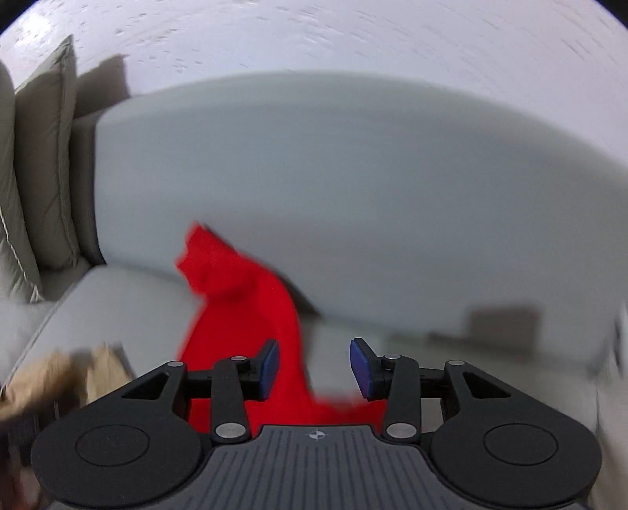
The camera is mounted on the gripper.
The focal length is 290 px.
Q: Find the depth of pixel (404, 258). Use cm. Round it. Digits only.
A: 32
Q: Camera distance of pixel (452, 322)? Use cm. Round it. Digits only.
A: 33
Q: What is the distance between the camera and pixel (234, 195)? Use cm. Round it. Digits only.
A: 36
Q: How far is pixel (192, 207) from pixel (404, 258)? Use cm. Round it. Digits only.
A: 30
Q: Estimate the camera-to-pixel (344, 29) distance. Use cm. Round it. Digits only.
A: 30
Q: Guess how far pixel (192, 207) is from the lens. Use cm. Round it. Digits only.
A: 38
